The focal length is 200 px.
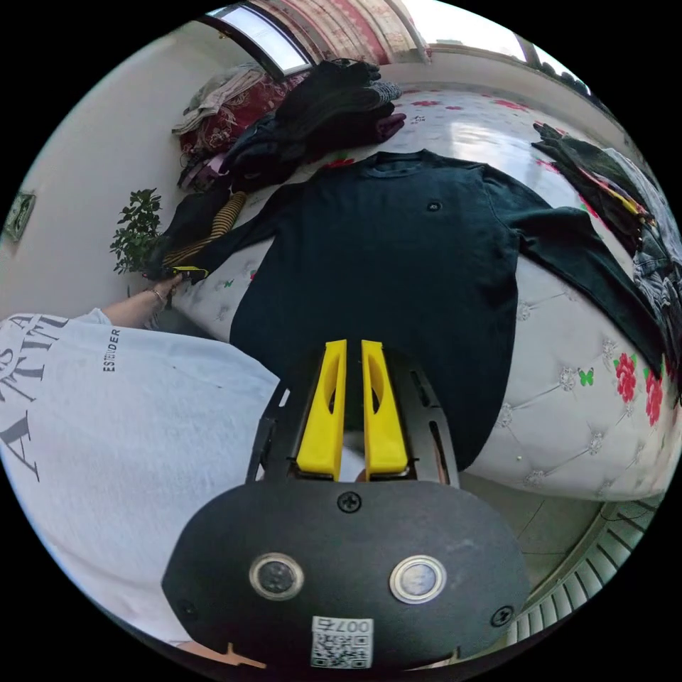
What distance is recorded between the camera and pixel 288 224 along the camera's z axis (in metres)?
0.522

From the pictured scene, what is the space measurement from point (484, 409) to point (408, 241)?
1.124ft

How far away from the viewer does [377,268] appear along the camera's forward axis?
0.378 meters

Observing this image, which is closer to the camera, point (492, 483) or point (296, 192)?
point (492, 483)

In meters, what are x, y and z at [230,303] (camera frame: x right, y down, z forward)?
(-0.342, -0.134, 0.552)

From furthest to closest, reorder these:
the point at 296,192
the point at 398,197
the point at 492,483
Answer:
the point at 296,192, the point at 398,197, the point at 492,483

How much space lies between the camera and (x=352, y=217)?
438 millimetres

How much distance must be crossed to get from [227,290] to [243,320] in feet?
0.612

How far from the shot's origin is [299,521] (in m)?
0.040

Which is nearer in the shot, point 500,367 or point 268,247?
point 500,367

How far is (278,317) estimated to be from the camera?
1.463 ft

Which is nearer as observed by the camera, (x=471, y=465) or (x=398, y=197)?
(x=471, y=465)

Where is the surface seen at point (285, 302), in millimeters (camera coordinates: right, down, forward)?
(-132, -105, 450)

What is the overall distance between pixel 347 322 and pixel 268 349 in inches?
7.66

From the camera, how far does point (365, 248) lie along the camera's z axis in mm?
401

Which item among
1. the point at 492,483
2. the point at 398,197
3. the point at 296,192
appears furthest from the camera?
the point at 296,192

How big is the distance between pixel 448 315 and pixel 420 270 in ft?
0.337

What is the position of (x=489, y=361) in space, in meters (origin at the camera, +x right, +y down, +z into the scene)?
(0.230, 0.022, 0.258)

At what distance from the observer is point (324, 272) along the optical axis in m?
0.427

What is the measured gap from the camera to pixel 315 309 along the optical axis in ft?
1.352

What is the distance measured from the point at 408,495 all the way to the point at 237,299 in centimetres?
62.5

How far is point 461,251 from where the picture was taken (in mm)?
313

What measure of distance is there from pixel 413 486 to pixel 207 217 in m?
1.004
